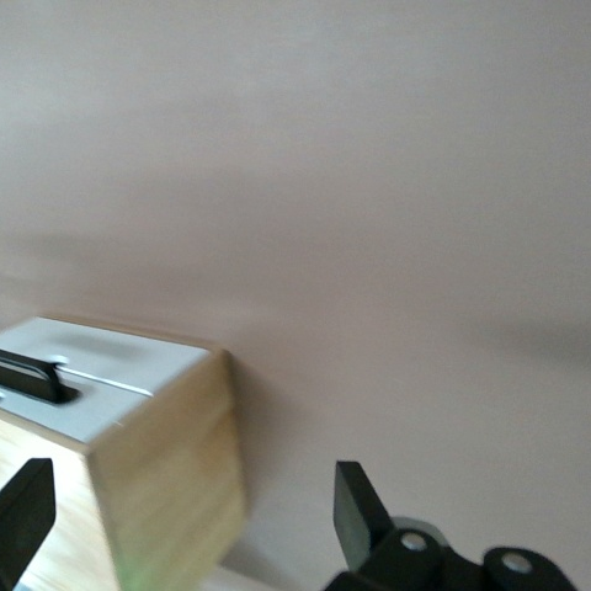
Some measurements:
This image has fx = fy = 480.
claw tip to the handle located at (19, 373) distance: 38.9cm.
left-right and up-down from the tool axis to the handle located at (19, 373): Left 20.6cm / down 5.7cm.
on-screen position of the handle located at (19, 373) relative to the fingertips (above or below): Above.
